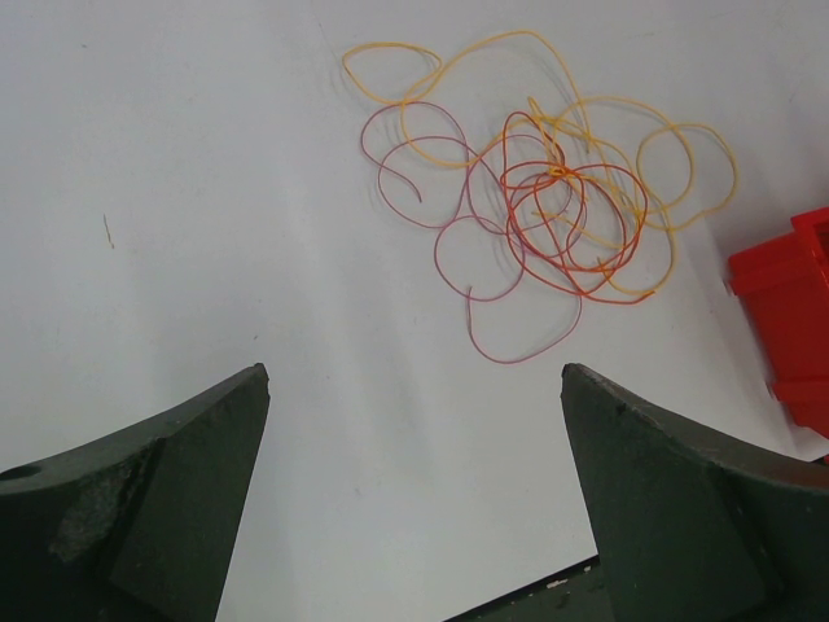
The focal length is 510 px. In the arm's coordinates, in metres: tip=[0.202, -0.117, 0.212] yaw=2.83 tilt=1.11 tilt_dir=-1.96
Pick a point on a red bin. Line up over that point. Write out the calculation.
Red bin: pixel (781, 275)
Where the gripper would land: (368, 407)
Offset right in the image ≈ 0.298 m
Offset up in the image ≈ 0.094 m
Image right, in the arm's axes = (cos(yaw), sin(yaw)) = (cos(2.83), sin(2.83)) = (-0.952, 0.307)
Image up, in the arm's axes = (-sin(yaw), cos(yaw)) = (-0.307, -0.952)
Move = offset right × image right + offset up × image up = 0.298 × (-0.952, 0.307) + 0.094 × (-0.307, -0.952) = (-0.313, 0.002) m
Goal = tip + move = (0.202, -0.117) + (-0.313, 0.002) = (-0.111, -0.115) m
Distance to move = √((-0.313)² + 0.002²) = 0.313 m
Lined up before moving (within 0.02 m)? 0.313 ≥ 0.02, so no
